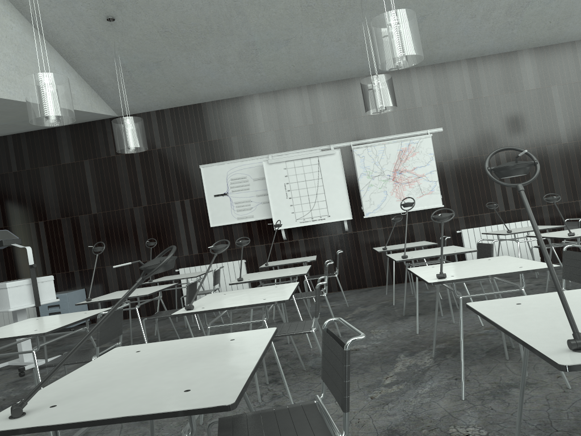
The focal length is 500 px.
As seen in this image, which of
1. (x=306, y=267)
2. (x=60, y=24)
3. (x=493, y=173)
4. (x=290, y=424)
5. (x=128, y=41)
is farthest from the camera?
(x=493, y=173)

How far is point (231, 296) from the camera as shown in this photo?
3.43 m

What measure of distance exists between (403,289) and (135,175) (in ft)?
14.9

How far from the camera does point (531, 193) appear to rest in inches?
297

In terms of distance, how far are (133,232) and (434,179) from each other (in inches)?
189

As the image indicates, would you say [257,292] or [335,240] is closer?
[257,292]

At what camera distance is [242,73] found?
7.43 metres

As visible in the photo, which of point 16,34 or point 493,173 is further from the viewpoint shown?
point 493,173

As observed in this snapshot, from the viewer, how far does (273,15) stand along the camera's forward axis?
6.37 meters

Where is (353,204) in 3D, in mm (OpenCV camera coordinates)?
(967, -206, 7761)

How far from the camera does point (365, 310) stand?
5.87 metres

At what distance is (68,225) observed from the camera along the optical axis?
8157mm

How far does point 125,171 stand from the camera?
810cm

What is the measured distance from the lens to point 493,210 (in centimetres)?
758

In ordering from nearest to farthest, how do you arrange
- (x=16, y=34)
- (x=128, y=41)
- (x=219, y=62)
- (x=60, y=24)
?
1. (x=16, y=34)
2. (x=60, y=24)
3. (x=128, y=41)
4. (x=219, y=62)

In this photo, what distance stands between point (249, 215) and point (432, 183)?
2819mm

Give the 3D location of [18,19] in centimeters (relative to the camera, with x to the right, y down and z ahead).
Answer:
(-312, -228, 578)

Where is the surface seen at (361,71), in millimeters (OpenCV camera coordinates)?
(1084, -2251, 7723)

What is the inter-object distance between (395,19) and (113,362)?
10.8 feet

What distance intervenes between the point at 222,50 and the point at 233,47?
6.2 inches

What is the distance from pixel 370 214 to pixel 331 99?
1.90 m

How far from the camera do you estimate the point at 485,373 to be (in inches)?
122
